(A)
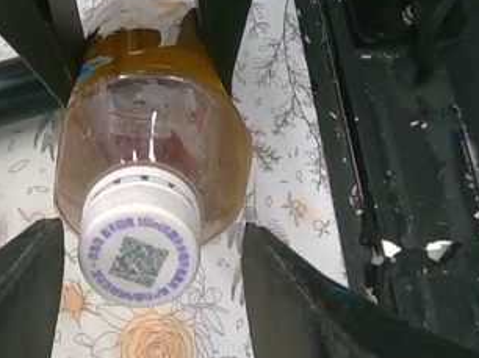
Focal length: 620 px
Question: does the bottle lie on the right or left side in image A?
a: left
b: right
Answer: a

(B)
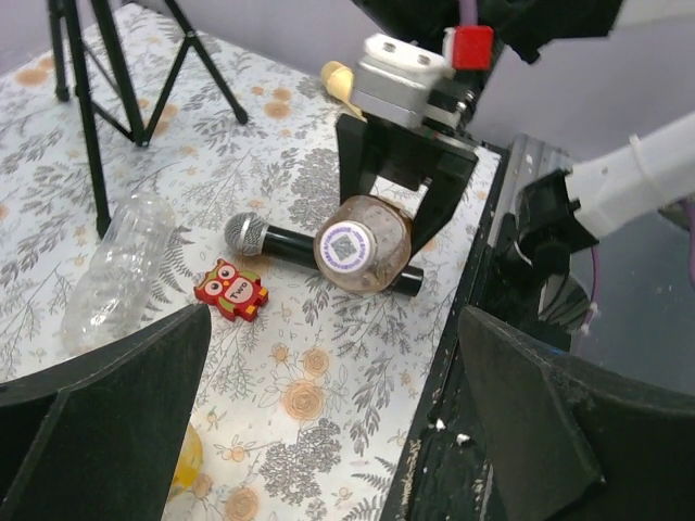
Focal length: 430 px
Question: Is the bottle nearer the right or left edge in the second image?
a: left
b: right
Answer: a

